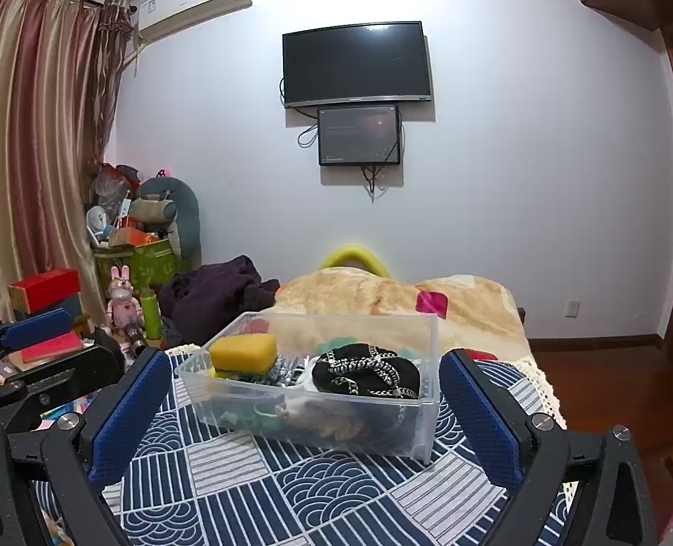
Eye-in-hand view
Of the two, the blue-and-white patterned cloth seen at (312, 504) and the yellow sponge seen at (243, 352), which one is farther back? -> yellow sponge
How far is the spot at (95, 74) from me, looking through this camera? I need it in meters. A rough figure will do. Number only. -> 1.43
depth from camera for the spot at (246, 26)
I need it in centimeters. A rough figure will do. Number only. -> 147
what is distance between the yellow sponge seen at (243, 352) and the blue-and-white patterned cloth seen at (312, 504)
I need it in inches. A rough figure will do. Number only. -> 6
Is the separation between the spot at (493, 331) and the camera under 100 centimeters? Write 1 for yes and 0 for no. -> 1
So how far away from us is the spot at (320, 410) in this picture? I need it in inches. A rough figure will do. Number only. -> 10
